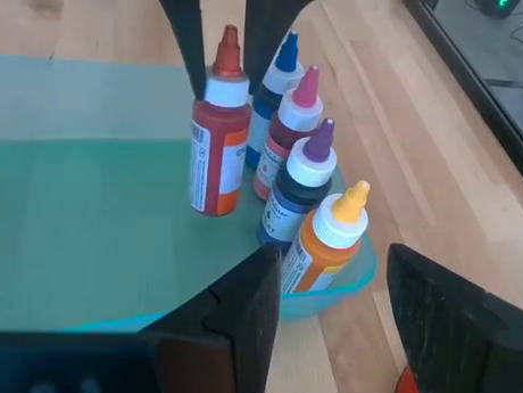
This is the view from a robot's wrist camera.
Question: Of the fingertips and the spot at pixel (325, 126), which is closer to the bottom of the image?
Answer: The fingertips

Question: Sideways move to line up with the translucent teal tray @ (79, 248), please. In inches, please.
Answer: 6.1 in to the left

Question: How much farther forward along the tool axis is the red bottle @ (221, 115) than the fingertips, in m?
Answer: 0.119 m

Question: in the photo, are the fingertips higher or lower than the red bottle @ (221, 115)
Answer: Lower

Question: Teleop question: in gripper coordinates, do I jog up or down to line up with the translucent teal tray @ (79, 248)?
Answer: Down

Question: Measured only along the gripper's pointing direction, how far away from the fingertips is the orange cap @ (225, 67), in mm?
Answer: 121 mm

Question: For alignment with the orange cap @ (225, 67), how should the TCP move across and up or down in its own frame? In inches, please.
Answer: 2.0 in to the left, 2.1 in up

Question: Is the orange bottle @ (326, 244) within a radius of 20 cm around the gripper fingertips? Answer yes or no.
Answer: Yes

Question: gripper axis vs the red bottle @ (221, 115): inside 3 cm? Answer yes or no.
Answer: No

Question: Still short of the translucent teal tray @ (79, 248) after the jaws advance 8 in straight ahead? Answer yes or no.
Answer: No

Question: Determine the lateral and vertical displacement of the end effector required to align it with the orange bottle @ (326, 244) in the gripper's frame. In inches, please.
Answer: 0.2 in to the right, 1.4 in down

